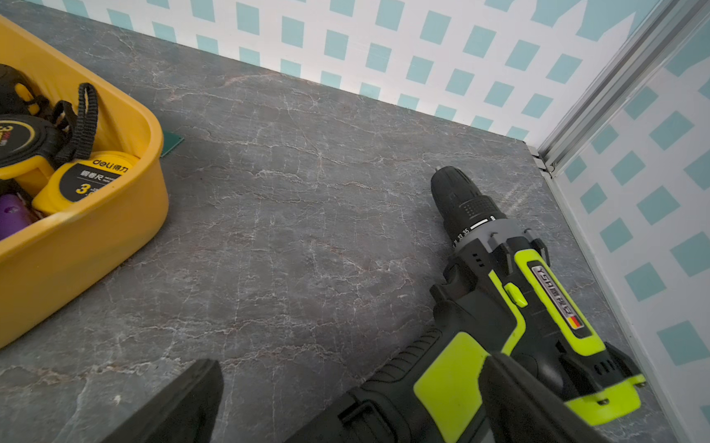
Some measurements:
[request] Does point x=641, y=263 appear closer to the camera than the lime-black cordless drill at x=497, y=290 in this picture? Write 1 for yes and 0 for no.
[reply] 0
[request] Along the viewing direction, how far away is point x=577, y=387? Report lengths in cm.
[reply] I'd say 15.4 cm.
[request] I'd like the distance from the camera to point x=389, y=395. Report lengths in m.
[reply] 0.125 m.
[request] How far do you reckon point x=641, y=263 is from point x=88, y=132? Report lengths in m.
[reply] 0.521 m
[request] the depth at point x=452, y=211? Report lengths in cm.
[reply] Maybe 23.9 cm.
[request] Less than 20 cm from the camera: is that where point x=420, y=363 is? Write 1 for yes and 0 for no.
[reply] 1
